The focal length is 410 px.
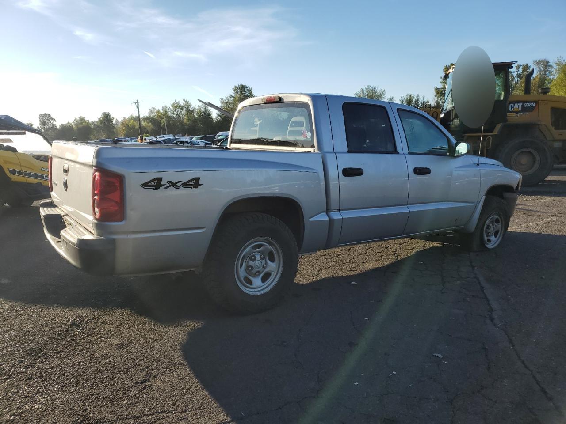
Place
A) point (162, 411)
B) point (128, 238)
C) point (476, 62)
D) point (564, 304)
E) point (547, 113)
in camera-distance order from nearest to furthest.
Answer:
point (162, 411) < point (128, 238) < point (564, 304) < point (476, 62) < point (547, 113)

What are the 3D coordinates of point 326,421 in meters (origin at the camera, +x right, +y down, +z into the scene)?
(0.25, 1.19, 2.30)

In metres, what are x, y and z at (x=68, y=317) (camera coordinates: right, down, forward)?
(-1.86, 0.92, 3.51)

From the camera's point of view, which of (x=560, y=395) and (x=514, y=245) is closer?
(x=560, y=395)

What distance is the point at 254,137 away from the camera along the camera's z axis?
4.71 metres

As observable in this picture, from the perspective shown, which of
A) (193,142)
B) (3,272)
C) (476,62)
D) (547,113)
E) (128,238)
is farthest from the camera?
(193,142)

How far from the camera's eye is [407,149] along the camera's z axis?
455cm

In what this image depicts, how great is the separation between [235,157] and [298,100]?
119 cm

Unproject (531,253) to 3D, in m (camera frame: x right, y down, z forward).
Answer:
(3.38, 0.56, 5.52)

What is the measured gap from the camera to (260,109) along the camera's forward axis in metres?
4.71

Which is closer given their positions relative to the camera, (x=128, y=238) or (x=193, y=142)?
(x=128, y=238)

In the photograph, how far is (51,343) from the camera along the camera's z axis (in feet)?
10.1

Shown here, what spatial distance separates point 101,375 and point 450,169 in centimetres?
426

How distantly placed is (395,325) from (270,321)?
1.07m

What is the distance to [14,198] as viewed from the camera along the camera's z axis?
780 centimetres

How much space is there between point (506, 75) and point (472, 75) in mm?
6689

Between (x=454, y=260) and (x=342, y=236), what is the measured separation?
2.10 m

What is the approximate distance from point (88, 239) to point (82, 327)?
92cm

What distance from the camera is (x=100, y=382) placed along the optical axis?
2609 millimetres

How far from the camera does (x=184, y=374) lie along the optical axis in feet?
8.93

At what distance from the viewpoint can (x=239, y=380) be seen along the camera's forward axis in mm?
2674

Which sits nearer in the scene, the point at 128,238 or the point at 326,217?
the point at 128,238

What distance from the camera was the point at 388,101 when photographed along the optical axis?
4633 millimetres
